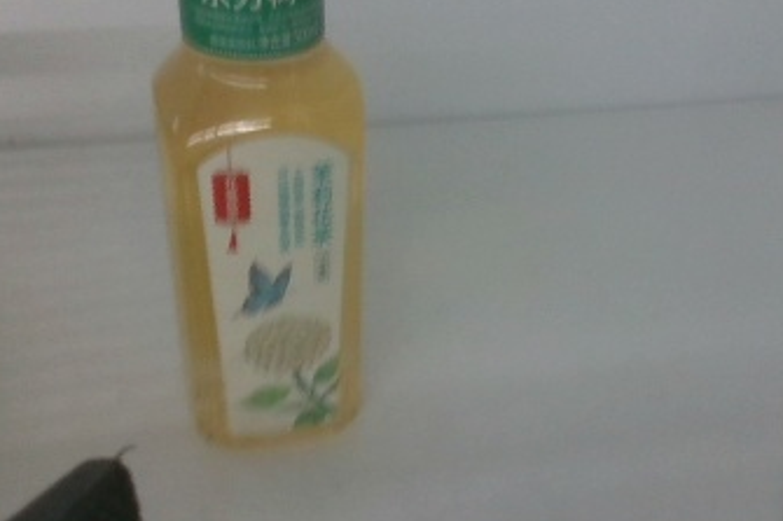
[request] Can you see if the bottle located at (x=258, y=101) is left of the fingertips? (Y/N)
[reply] Y
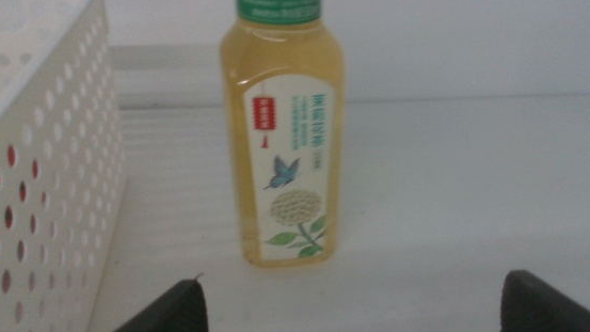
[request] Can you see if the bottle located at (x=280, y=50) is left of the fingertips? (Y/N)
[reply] Y
